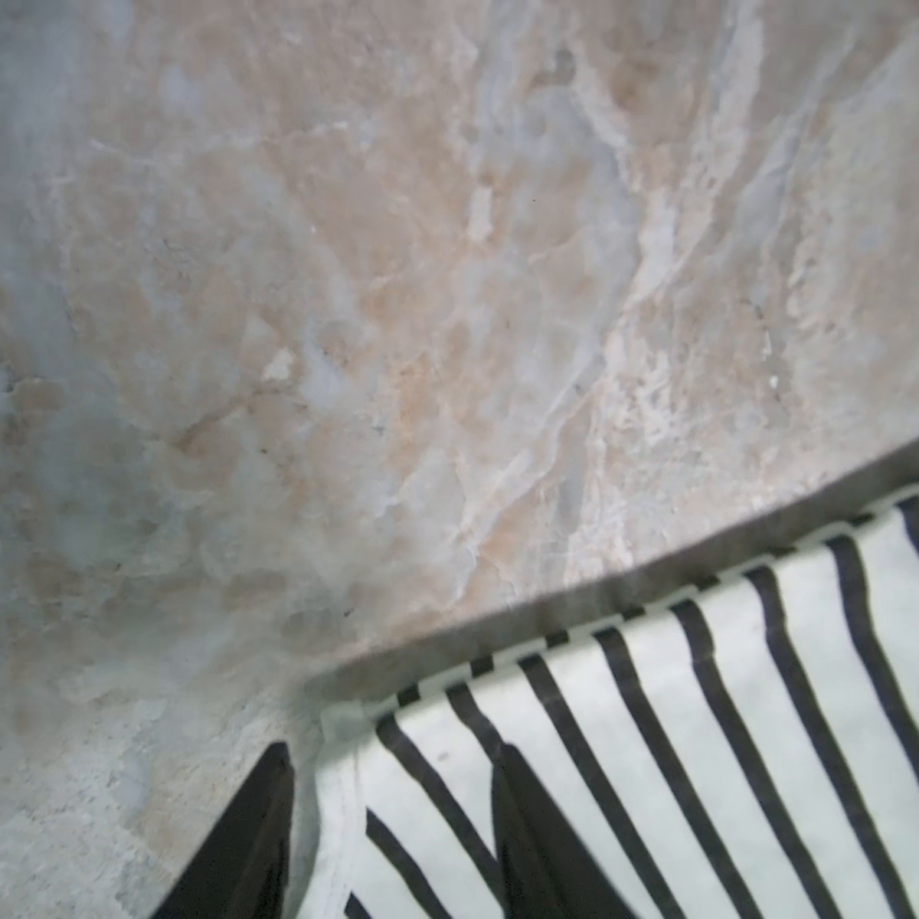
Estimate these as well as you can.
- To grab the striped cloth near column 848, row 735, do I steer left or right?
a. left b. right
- b.
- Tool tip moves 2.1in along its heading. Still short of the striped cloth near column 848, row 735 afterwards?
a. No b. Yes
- a.
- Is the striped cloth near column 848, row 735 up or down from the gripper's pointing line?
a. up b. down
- b.
